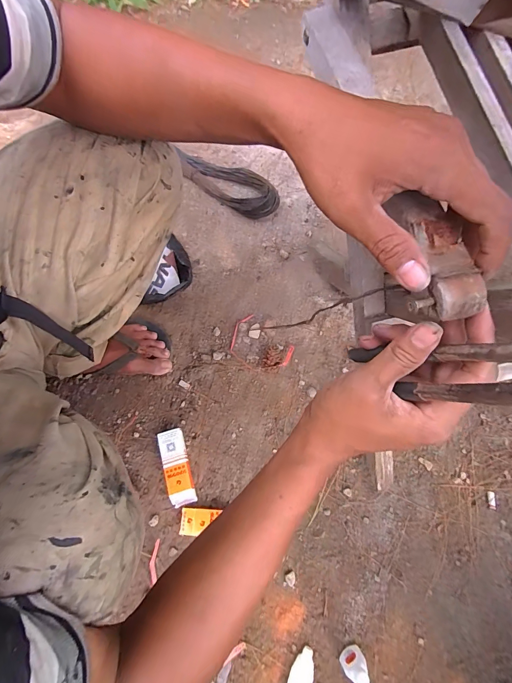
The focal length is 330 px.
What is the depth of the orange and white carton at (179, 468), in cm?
56.7
